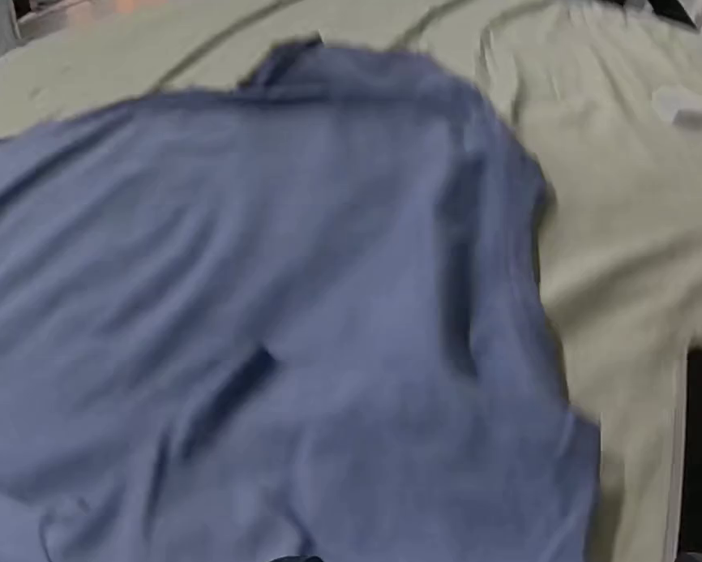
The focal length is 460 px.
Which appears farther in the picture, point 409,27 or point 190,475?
point 409,27

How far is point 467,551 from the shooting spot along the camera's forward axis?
6.16 inches

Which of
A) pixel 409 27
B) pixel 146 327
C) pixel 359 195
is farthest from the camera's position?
pixel 409 27

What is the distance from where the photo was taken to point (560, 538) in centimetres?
14.8

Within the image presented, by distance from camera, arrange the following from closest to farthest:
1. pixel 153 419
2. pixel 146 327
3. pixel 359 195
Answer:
pixel 153 419, pixel 146 327, pixel 359 195

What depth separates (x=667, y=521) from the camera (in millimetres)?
147

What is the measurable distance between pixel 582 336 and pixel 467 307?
65 mm

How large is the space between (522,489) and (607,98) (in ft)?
1.450

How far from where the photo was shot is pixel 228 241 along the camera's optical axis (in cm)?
29.9

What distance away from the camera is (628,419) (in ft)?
0.607

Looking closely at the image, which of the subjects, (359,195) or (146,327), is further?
(359,195)

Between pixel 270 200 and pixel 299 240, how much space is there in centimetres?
5.1

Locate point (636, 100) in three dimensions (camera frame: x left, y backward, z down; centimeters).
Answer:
(-30.1, -42.9, -22.0)

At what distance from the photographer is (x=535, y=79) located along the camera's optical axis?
458 millimetres

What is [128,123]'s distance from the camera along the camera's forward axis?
44.7 cm

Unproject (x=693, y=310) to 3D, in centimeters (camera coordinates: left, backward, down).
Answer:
(-20.7, -22.7, 1.2)

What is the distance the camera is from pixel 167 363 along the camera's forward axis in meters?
0.240

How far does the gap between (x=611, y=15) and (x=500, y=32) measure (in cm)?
38.3

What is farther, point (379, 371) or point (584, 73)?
point (584, 73)

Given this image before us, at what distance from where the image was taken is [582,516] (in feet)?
0.490

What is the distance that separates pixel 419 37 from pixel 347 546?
581 mm

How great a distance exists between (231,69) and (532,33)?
413mm

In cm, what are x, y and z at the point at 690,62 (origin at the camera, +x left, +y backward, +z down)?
(-50.8, -56.2, -39.3)
